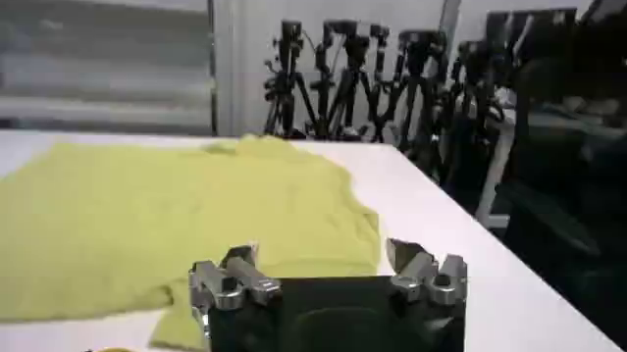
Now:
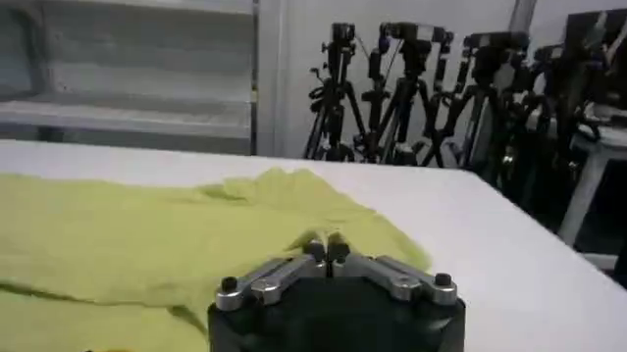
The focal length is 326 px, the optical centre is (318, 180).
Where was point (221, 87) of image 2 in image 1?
[179, 79]
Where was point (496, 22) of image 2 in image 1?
[429, 17]
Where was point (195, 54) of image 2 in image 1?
[152, 47]
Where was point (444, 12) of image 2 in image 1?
[384, 9]
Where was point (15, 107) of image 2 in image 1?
out of view
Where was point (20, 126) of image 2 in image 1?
out of view
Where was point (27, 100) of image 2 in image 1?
out of view
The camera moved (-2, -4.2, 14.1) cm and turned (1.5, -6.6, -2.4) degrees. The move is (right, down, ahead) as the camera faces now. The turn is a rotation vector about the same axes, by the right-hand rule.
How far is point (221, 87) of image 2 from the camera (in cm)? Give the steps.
In image 1: (179, 79)
Lens distortion: small
Corrected for the turn = (179, 79) rotated by (-1.5, 6.6, 2.4) degrees = (226, 87)
Parallax in x = 226 - 221 = 5 px, too small to triangulate
Depth ≈ 133.2 cm
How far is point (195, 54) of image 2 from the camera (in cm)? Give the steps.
In image 1: (152, 47)
Lens distortion: small
Corrected for the turn = (152, 47) rotated by (-1.5, 6.6, 2.4) degrees = (203, 57)
Parallax in x = 203 - 195 = 8 px, too small to triangulate
Depth ≈ 128.5 cm
